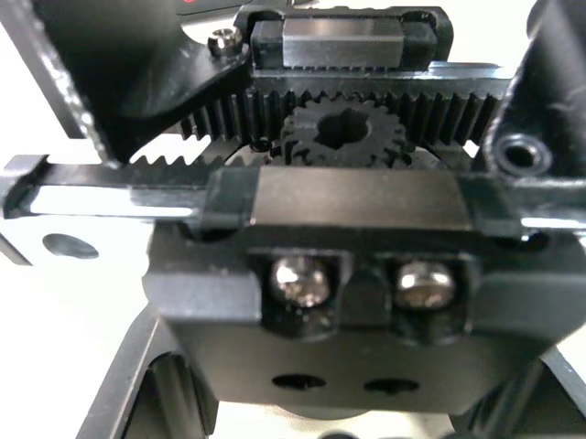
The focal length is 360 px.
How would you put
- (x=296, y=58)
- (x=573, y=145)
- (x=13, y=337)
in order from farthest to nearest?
1. (x=13, y=337)
2. (x=296, y=58)
3. (x=573, y=145)

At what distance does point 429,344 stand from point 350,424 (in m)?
0.049

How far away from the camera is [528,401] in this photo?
2.49 inches

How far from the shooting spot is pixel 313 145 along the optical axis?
0.197 ft

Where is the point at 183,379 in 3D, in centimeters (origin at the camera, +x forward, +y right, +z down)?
(6.6, -2.0, 3.0)

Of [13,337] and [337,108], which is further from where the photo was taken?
[13,337]

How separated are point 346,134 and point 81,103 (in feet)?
0.145

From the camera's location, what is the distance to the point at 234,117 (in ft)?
0.197

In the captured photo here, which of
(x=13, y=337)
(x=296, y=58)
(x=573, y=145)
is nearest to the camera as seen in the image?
(x=573, y=145)

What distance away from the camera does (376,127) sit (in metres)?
0.061

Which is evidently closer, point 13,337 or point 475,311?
point 475,311

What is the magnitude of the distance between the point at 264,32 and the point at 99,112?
33mm

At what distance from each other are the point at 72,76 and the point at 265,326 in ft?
0.098

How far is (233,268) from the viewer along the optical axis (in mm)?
39

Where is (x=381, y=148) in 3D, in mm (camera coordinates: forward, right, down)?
(59, 15, -11)

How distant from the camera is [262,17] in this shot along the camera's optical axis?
0.060 m

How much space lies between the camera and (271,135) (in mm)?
62

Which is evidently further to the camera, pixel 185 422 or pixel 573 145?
pixel 185 422

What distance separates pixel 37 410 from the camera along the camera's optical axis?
0.081 m

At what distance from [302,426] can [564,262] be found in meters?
0.063

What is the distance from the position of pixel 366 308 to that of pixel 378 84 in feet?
0.120

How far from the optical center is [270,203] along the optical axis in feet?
0.137

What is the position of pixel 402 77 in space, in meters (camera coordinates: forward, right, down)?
(0.058, 0.018, -0.023)
